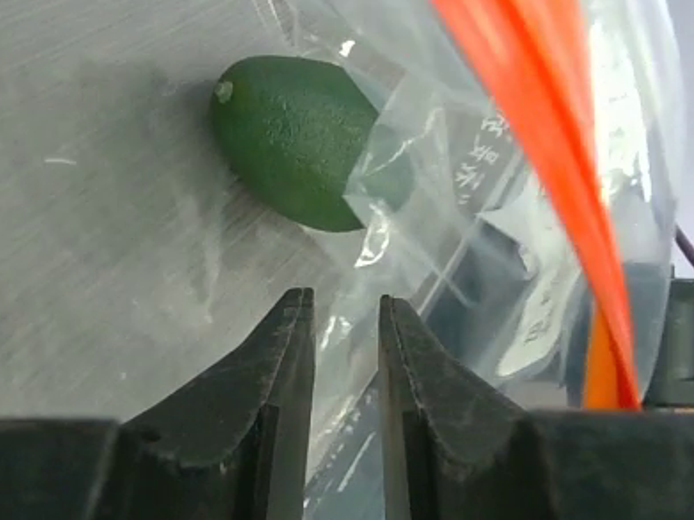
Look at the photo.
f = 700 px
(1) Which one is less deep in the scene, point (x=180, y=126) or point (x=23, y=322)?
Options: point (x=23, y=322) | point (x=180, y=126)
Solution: point (x=23, y=322)
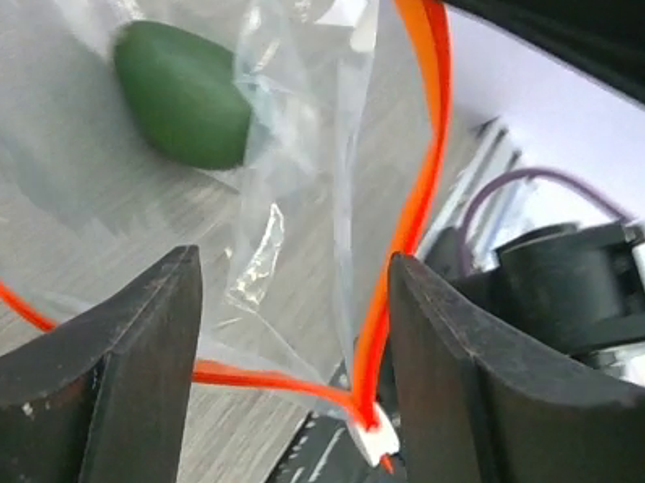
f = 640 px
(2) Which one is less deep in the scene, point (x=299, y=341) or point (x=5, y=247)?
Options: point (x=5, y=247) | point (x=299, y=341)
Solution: point (x=5, y=247)
